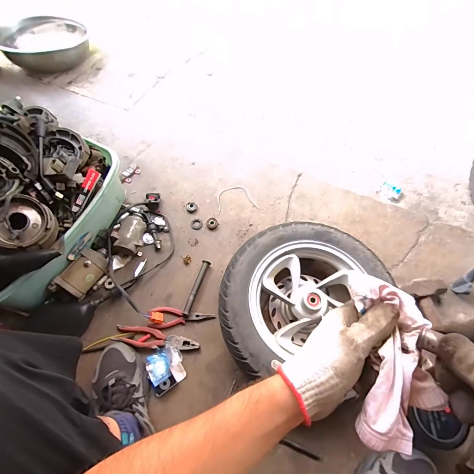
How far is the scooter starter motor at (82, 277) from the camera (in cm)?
67.7
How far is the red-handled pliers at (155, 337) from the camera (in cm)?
64.6
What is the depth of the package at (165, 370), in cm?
61.5
